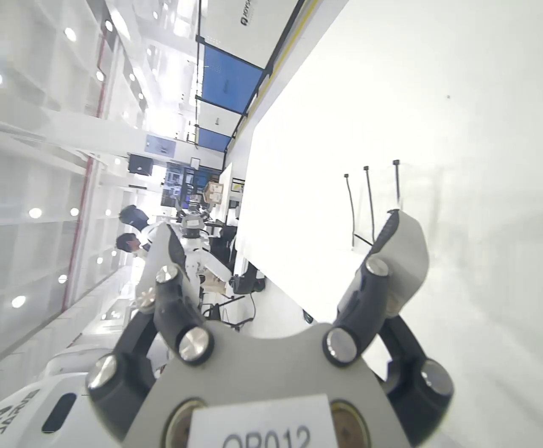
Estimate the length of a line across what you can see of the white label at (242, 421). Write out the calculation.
True span ≈ 3.2 cm
Edges: (191, 421), (331, 421)
Span in pixels = 331 - 191 = 140 px
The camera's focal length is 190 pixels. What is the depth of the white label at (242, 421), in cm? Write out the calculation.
Depth = focal length * true span / span in pixels = 190 * 3.2 / 140 = 4.3 cm
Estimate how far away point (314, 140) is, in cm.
39.7
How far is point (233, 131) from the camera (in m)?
4.34
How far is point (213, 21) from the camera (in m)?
2.19
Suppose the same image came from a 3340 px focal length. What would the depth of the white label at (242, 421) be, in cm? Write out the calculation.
Depth = focal length * true span / span in pixels = 3340 * 3.2 / 140 = 76.3 cm
